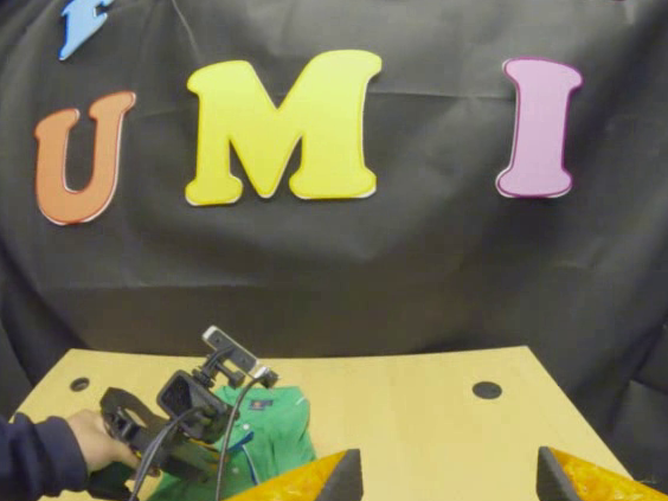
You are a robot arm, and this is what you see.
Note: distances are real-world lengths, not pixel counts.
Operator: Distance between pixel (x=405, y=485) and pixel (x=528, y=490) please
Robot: 0.146m.
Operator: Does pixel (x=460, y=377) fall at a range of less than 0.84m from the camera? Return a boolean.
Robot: True
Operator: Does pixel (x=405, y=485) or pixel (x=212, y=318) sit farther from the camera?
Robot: Pixel (x=212, y=318).
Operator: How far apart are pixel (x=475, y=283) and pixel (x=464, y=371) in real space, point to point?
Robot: 0.182m.
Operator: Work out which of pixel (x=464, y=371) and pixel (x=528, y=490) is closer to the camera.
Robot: Pixel (x=528, y=490).
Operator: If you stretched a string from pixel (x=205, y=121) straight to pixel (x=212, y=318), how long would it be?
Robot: 0.412m.
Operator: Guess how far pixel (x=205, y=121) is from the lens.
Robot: 0.650m.
